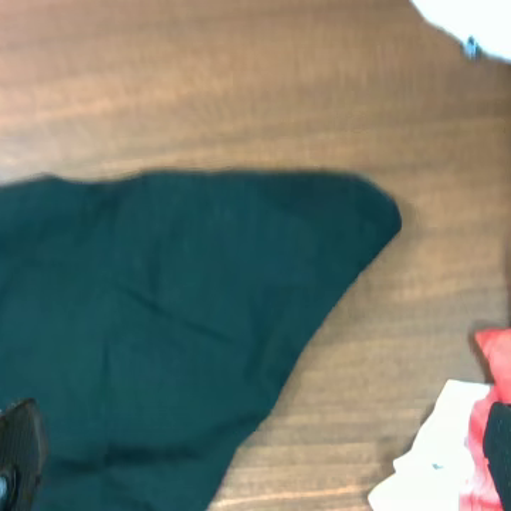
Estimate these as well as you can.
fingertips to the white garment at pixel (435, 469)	10.3 cm right, 17.7 cm down, 14.0 cm forward.
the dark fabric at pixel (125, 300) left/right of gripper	Left.
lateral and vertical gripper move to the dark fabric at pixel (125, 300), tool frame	11.4 cm left, 10.6 cm down.
